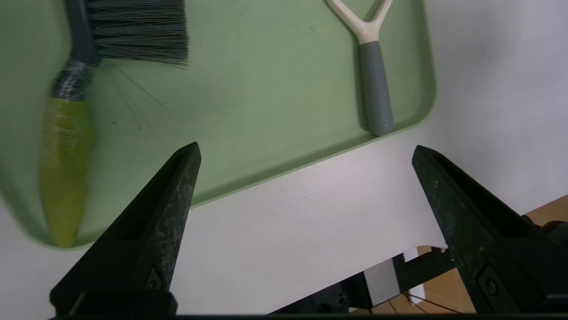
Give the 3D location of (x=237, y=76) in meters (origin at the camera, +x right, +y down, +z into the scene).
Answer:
(-0.040, -0.073, 0.246)

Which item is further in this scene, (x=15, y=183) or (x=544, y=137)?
(x=544, y=137)

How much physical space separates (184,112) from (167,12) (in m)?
0.08

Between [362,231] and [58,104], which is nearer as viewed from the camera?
[58,104]

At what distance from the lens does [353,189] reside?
0.29m

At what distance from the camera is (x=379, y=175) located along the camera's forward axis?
11.83 inches

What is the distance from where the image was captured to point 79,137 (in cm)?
19.9

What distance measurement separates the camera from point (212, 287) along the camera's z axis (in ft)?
0.90

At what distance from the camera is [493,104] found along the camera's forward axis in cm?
32.2

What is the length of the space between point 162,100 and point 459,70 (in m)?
0.30

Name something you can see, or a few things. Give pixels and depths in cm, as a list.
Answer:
- brush [71, 133]: 19.5 cm

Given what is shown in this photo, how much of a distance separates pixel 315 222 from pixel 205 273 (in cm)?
11.7

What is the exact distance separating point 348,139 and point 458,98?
0.449ft

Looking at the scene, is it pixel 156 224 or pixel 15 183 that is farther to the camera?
pixel 15 183

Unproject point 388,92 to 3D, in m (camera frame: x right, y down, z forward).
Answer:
(0.098, -0.065, 0.267)

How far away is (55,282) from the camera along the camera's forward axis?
0.782 ft

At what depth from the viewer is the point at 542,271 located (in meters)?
0.07

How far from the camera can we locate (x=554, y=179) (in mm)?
367
